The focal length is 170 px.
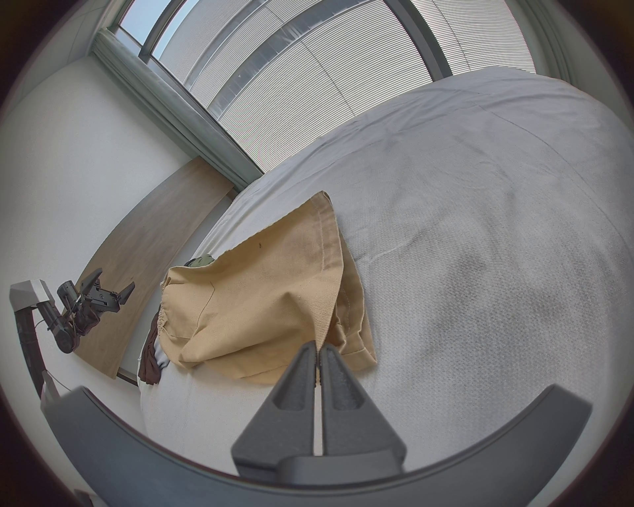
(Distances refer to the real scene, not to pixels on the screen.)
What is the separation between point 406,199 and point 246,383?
0.261m

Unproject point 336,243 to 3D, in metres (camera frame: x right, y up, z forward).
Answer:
(0.019, 0.009, 0.160)

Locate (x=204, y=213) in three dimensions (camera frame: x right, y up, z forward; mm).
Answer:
(-767, 275, 1030)

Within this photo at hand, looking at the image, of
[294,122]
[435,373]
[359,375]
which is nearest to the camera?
[435,373]

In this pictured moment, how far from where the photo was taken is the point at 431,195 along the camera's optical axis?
14.9cm

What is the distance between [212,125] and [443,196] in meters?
1.445

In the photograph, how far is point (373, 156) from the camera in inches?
11.17

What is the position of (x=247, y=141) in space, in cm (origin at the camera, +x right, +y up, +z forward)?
(-50.0, 82.0, 106.2)

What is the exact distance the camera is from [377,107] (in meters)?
0.641

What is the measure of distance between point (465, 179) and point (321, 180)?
28.0 centimetres

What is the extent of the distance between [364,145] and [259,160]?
1078 mm

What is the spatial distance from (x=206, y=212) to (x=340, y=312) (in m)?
1.248

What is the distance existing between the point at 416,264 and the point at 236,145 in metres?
1.441

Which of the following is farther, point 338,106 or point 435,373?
point 338,106

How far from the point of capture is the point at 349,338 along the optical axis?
102 mm

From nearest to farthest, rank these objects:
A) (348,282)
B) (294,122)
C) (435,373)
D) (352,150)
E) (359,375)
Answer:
1. (435,373)
2. (359,375)
3. (348,282)
4. (352,150)
5. (294,122)

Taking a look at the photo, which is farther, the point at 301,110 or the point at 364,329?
the point at 301,110

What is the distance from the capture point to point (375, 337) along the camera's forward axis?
10.8cm

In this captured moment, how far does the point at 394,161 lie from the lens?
23.2 centimetres

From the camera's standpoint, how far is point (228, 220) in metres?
0.760

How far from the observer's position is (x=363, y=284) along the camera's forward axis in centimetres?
14.0

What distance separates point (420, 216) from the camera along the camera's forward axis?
14.3 centimetres

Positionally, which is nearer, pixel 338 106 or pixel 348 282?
pixel 348 282
